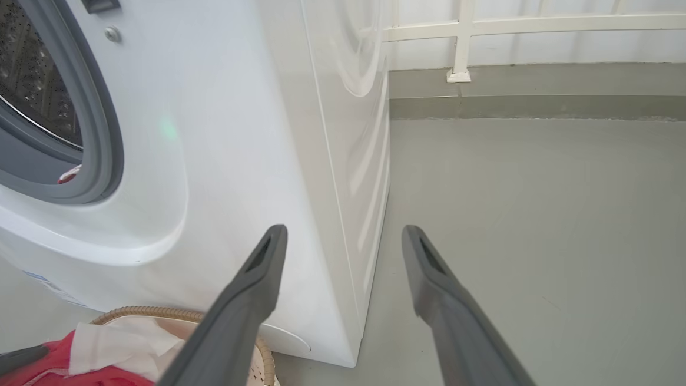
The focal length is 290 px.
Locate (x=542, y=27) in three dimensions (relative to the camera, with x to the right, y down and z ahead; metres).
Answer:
(0.609, -0.504, 0.900)

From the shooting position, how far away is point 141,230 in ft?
0.97

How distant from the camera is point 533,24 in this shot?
2.962 feet

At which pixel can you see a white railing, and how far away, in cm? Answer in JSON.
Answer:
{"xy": [459, 34], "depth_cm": 98.4}

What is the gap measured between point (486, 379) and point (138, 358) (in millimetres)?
324

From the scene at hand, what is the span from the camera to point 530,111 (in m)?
0.90

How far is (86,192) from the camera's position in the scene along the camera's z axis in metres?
0.27

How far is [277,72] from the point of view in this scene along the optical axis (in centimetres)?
14.0

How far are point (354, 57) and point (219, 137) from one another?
0.17 m

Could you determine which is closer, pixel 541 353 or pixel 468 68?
pixel 541 353

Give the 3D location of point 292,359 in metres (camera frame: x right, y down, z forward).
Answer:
(-0.081, 0.266, 0.438)

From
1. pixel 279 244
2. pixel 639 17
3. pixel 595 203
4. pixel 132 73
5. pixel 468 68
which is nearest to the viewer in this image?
pixel 279 244

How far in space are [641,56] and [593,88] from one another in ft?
1.02

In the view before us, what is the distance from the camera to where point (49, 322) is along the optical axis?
54.0 cm

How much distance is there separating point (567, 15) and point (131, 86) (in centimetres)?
116.8

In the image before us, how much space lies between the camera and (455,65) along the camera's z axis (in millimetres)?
1037

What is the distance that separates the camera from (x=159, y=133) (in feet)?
0.65

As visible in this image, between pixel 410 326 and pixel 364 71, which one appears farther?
pixel 410 326
